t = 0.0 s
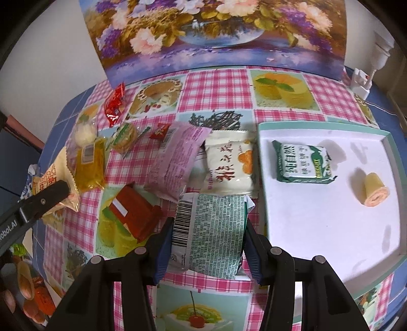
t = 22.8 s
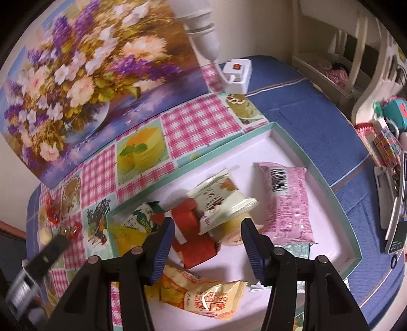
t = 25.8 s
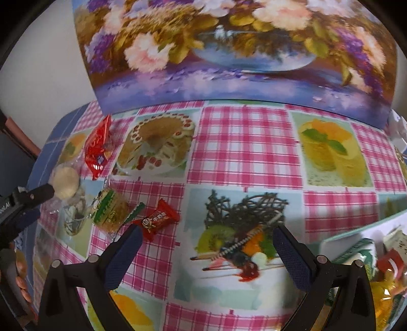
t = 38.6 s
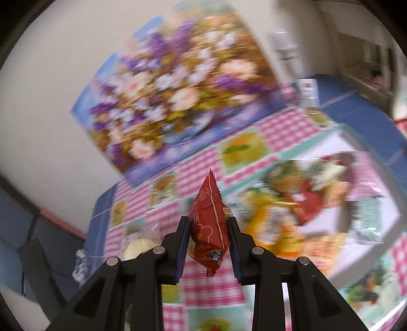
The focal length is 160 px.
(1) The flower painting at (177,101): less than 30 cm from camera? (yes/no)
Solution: no
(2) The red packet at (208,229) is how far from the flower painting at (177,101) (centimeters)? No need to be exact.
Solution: 35 cm
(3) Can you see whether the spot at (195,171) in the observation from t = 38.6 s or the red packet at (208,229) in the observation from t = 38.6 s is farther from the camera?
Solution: the spot at (195,171) in the observation from t = 38.6 s
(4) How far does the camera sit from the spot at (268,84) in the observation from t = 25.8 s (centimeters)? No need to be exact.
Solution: 18 cm
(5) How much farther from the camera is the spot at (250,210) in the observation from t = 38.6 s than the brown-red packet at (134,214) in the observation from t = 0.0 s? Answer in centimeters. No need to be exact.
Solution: 7 cm
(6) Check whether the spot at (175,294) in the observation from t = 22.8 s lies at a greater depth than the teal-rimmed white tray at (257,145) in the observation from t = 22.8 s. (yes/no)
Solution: no
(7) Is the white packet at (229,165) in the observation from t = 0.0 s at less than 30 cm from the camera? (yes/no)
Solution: yes
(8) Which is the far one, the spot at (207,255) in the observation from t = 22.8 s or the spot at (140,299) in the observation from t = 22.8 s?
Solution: the spot at (207,255) in the observation from t = 22.8 s
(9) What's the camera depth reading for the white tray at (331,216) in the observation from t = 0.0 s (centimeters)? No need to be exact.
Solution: 14 cm
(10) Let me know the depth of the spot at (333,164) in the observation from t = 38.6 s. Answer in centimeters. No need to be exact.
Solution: 17 cm
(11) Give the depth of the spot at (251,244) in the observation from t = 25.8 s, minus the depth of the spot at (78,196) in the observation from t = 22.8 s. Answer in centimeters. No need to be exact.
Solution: -15 cm
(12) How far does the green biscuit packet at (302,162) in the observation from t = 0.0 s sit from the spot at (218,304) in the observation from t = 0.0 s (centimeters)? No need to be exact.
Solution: 18 cm
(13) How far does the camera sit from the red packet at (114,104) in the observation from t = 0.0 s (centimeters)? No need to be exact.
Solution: 23 cm
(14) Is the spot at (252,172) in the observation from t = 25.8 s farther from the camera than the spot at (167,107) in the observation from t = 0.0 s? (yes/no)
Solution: no
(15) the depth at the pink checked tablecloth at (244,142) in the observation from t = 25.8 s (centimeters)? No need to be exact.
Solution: 17 cm
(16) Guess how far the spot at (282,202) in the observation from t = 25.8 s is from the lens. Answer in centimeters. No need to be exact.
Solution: 13 cm
